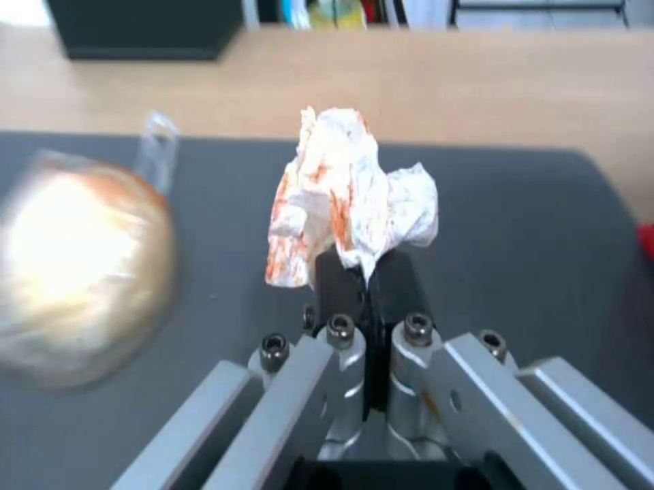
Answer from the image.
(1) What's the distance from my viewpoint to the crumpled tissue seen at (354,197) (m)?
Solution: 0.121
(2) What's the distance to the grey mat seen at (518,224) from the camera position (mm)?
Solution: 225
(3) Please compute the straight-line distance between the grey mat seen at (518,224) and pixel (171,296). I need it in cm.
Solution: 22.4
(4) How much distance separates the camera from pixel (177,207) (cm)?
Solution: 23.9
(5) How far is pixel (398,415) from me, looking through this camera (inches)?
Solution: 3.9
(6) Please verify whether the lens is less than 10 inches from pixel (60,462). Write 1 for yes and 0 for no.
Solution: 1
